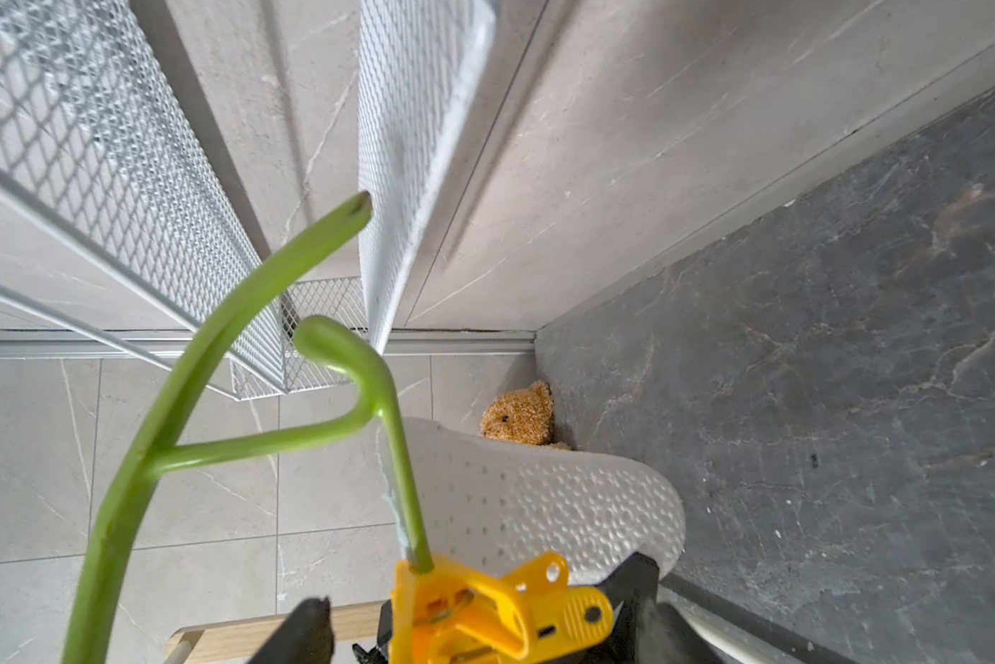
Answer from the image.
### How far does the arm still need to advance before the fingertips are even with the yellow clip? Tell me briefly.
1.1 inches in the pointing direction.

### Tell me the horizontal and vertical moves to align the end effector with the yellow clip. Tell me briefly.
0.2 inches left and 1.6 inches down, then it's aligned.

